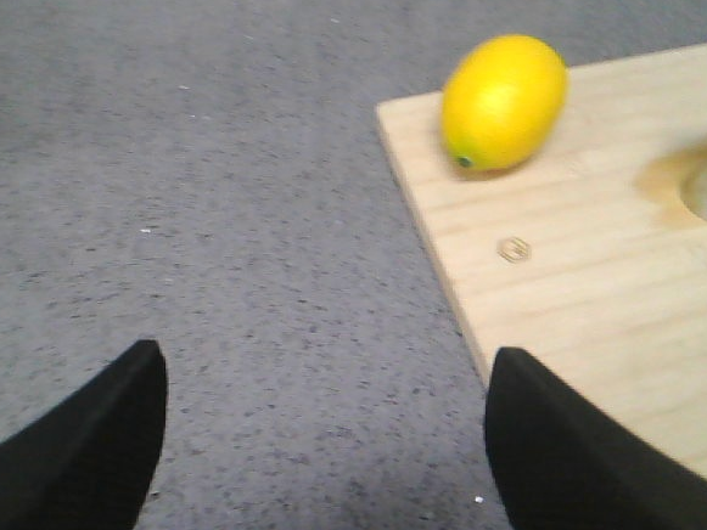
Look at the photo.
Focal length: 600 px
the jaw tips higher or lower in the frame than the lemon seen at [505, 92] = lower
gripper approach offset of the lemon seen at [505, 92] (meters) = 0.224
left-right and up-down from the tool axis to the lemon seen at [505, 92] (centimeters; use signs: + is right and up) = 9.6, 2.1
